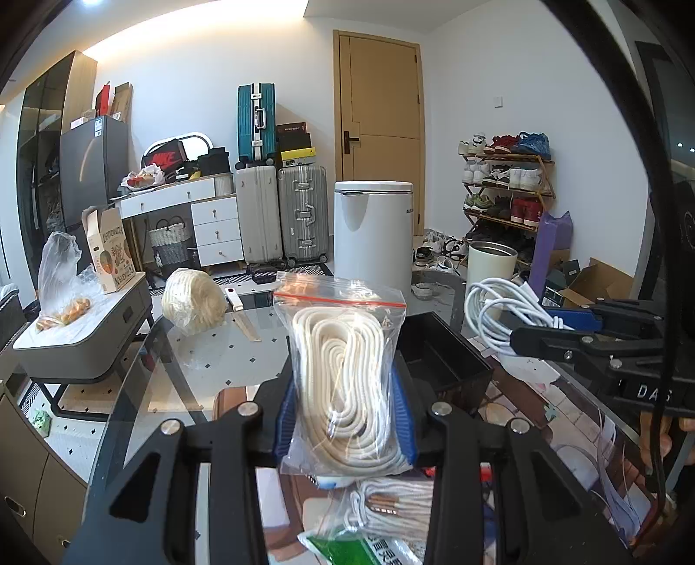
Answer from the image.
**What's the distance from my viewpoint to the point at (273, 387)? Use millimetres. No need to be exact. Write numbers in words.**
Ninety-two millimetres.

**Please verify whether the lens is less than 60 millimetres from the point at (282, 421).**
No.

**For this image, is the point at (273, 119) less than 700 millimetres away from the camera?**
No.

**Where along the depth axis is the point at (416, 124), counting from the camera? Use millimetres. No need to be exact. Write numbers in words.**
Two thousand two hundred fifty-eight millimetres.

**What distance separates the point at (273, 387) from the point at (273, 119)? Use millimetres. No need to be exact. Write numbers in words.**
One thousand nine hundred sixty-five millimetres.

**Next: the point at (529, 157) or the point at (428, 148), which is closer to the camera?**
The point at (529, 157).

**What's the distance between the point at (428, 148) and the point at (480, 373)? Use millimetres. No need to be exact. Write numbers in words.**
Two thousand six hundred eighty millimetres.

